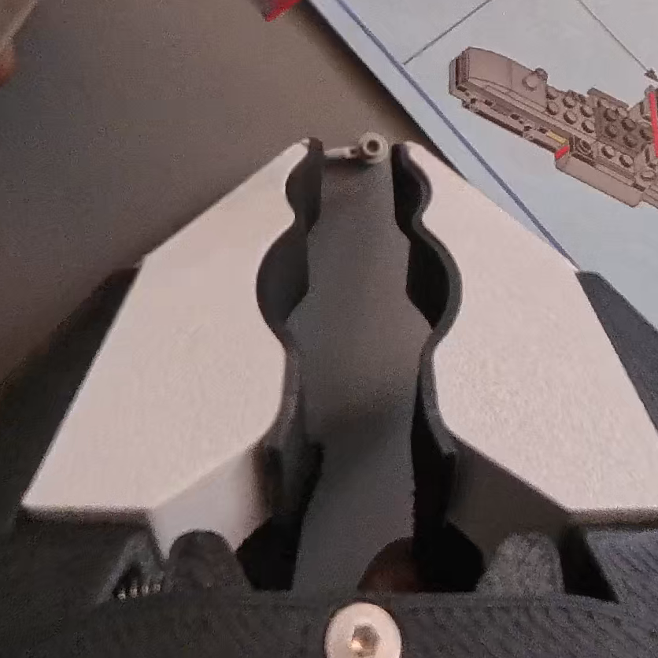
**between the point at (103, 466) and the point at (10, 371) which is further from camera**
The point at (10, 371).

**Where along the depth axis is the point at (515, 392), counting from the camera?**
7.9 cm.

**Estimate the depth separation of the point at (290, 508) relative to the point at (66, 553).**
8.6 cm.

